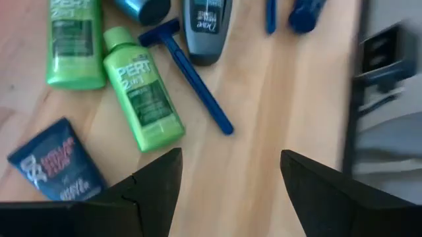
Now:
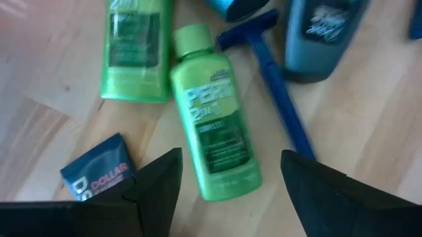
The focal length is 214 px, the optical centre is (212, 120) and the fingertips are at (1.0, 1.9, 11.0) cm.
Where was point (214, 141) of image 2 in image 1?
[141, 102]
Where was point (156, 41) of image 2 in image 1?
[90, 39]
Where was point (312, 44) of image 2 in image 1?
[202, 34]
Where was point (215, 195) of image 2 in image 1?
[149, 144]
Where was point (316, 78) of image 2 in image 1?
[212, 59]
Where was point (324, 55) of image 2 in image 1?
[211, 41]
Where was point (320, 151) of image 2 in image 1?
[229, 112]
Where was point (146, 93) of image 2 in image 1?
[87, 74]
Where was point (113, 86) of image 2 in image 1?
[59, 71]
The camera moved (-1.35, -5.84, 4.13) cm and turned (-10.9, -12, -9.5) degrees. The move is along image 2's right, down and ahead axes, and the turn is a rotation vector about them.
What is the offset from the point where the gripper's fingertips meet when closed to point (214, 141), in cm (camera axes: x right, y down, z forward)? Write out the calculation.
In image 1: (141, 102)
Lens distortion: small
With the camera's turn undone = (141, 102) rotated by (10.9, 12, 9.5) degrees = (194, 54)
Shift in y = 54 − 141 = -87 px
Pixels from centre = 54 − 120 = -66 px
Depth = (focal length × move down − pixels from centre × move ahead) ÷ shift = (214 × (-5.84) − (-66) × 4.13) ÷ (-87) = (-1249.76 − (-272.58)) ÷ (-87) = -977.18 ÷ (-87) = 11.2 cm
Right of the camera = (x − centre x) × depth ÷ focal length = (214 − 212) × 11.2 ÷ 214 = 0.1 cm
Down from the camera = (y − centre y) × depth ÷ focal length = (141 − 120) × 11.2 ÷ 214 = 1.1 cm
Offset = (right, down, depth) − fingertips = (0.1, 1.1, 11.2) − (1.0, 1.9, 11.0) = (-0.9, -0.8, 0.2) cm
Would closing now pinch that exact spot? yes
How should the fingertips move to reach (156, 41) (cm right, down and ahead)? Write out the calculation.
In image 1: (90, 39)
Lens distortion: small
With the camera's turn undone = (90, 39) rotated by (10.9, 12, 9.5) degrees = (153, -18)
Shift in y = -18 − 41 = -59 px
Pixels from centre = -18 − 120 = -138 px
Depth = (focal length × move down − pixels from centre × move ahead) ÷ shift = (214 × (-5.84) − (-138) × 4.13) ÷ (-59) = (-1249.76 − (-569.94)) ÷ (-59) = -679.82 ÷ (-59) = 11.5 cm
Right of the camera = (x − centre x) × depth ÷ focal length = (156 − 212) × 11.5 ÷ 214 = -3.0 cm
Down from the camera = (y − centre y) × depth ÷ focal length = (41 − 120) × 11.5 ÷ 214 = -4.2 cm
Offset = (right, down, depth) − fingertips = (-3.0, -4.2, 11.5) − (1.0, 1.9, 11.0) = (-4.0, -6.1, 0.5) cm
Would closing now pinch that exact spot? no
